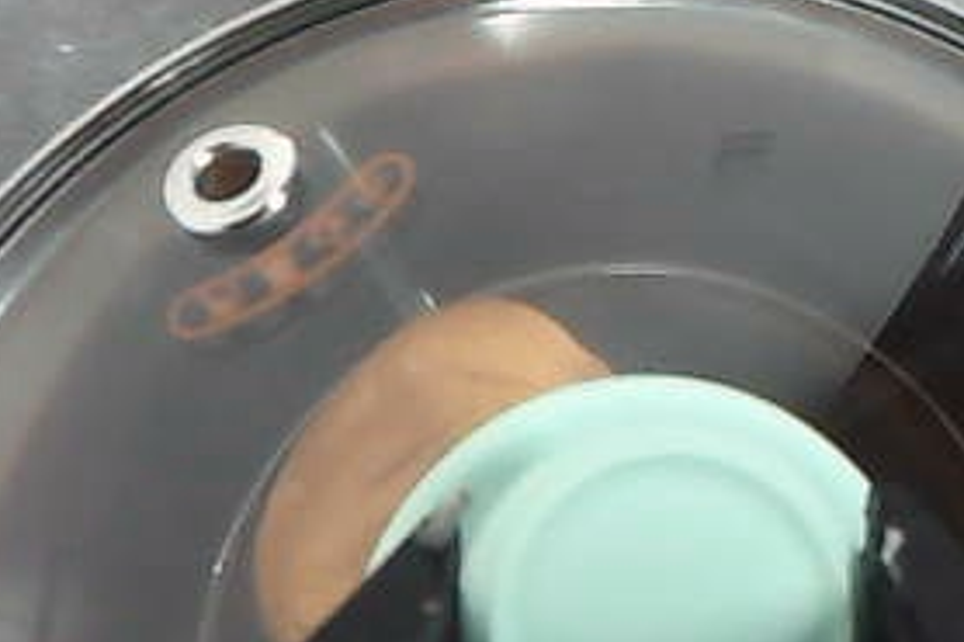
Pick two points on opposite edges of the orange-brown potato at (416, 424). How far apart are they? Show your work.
True span ≈ 3.8 cm
Edge pixels: (254, 566), (545, 313)
Span in pixels = sqrt((545 - 254)^2 + (566 - 313)^2) = 386 px
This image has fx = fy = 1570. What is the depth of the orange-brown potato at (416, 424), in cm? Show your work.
Distance from the camera = focal length * true span / span in pixels = 1570 * 3.8 / 386 = 15.5 cm
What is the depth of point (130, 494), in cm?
15.4
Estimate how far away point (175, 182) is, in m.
0.156
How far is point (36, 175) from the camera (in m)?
0.154
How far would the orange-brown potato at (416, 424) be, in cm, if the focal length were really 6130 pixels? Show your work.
Distance from the camera = focal length * true span / span in pixels = 6130 * 3.8 / 386 = 60.3 cm
